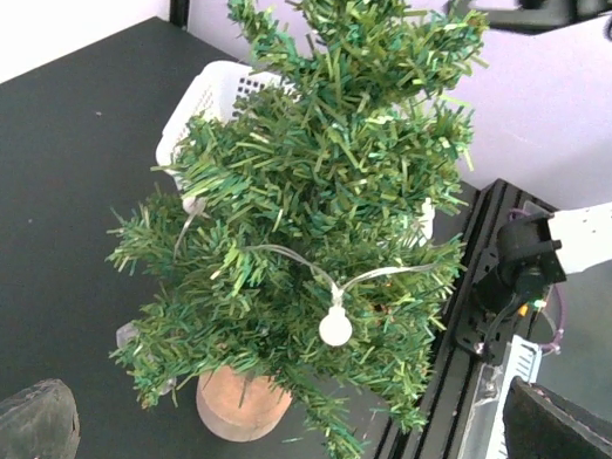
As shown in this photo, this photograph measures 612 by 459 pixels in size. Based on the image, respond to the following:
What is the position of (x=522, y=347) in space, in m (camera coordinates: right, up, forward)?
(0.294, -0.161, 0.629)

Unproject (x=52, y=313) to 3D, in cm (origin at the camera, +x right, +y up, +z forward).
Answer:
(-27.3, -9.0, 48.2)

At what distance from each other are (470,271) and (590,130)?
1.062ft

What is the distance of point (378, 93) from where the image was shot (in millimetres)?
199

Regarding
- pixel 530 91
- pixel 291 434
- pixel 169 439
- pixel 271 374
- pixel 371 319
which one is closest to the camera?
pixel 371 319

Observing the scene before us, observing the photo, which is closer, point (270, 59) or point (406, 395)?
point (270, 59)

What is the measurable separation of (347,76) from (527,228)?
1.490 ft

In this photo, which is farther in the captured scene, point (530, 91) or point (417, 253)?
point (530, 91)

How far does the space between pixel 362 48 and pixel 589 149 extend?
29.58 inches

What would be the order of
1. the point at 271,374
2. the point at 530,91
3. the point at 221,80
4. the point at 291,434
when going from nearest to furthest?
the point at 271,374 → the point at 291,434 → the point at 221,80 → the point at 530,91

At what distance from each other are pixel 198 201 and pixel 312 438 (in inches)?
11.78

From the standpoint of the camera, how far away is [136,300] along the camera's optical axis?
0.519 m

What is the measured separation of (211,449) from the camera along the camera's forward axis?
438mm

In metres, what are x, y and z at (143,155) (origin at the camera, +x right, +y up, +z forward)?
(-0.237, 0.109, 0.670)

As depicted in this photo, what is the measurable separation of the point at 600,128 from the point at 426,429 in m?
0.573

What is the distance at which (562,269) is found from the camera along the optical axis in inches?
21.31

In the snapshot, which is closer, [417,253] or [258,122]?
[258,122]

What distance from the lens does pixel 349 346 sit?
0.289m

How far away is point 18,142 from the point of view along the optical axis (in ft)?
2.038

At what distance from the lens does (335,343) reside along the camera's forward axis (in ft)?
0.724

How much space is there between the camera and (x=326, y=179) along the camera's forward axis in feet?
0.770

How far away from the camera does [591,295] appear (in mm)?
734

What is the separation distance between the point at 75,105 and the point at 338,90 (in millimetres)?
634
